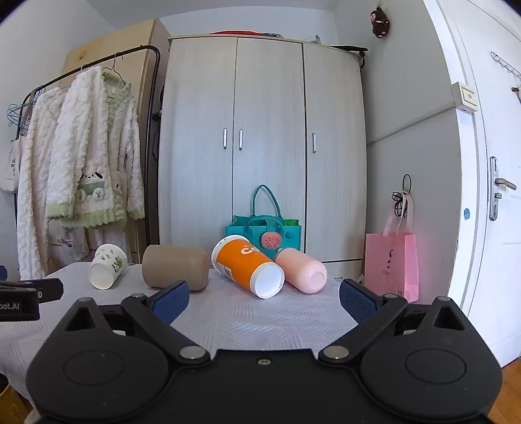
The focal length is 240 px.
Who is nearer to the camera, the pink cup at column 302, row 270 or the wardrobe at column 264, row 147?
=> the pink cup
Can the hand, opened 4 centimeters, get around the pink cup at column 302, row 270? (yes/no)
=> no
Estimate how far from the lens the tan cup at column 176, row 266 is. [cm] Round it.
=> 37 centimeters
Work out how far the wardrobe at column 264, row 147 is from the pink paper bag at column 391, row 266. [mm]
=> 761 millimeters
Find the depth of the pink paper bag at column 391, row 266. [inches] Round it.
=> 34 inches
